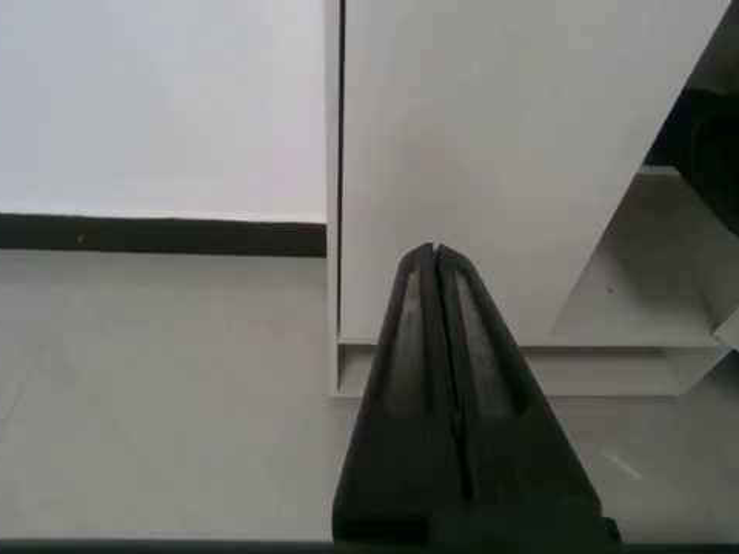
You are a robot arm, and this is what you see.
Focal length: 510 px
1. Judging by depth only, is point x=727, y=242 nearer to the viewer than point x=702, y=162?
No.
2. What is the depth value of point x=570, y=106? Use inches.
~13.2 inches.
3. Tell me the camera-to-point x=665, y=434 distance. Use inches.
~24.4 inches.
